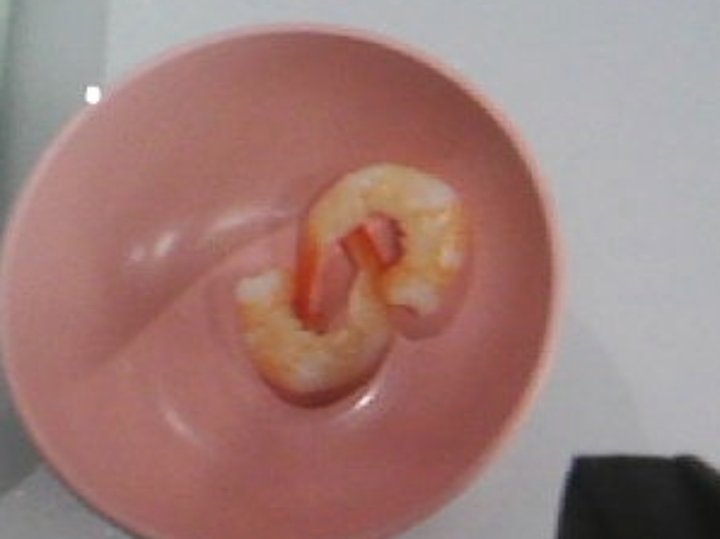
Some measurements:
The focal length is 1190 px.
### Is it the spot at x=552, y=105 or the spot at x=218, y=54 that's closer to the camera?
the spot at x=218, y=54

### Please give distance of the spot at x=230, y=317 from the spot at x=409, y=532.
2.9 inches

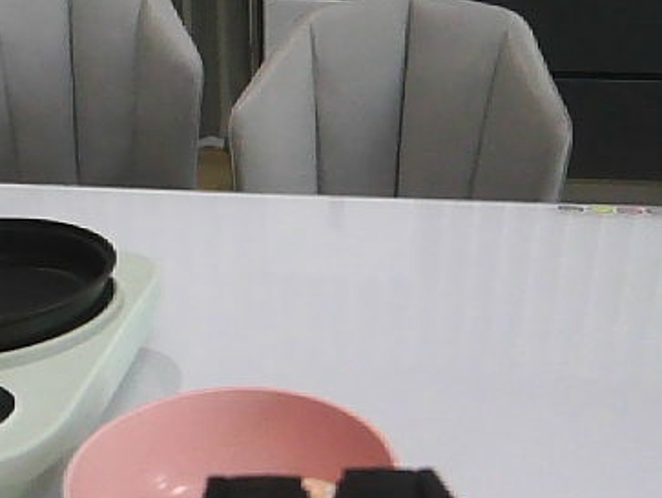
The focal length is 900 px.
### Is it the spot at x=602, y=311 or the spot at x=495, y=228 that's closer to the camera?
the spot at x=602, y=311

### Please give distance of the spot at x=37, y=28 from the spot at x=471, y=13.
34.1 inches

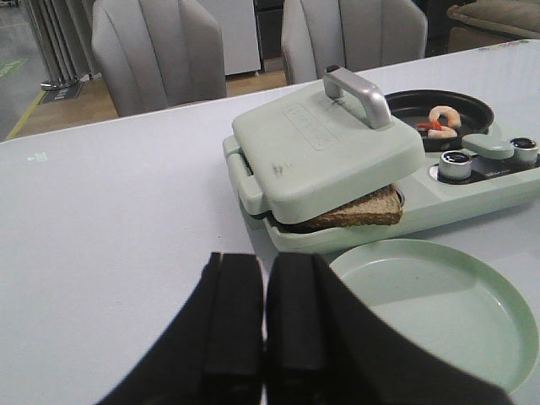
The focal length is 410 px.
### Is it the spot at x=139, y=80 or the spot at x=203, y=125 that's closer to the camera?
the spot at x=203, y=125

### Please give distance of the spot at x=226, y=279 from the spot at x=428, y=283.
14.1 inches

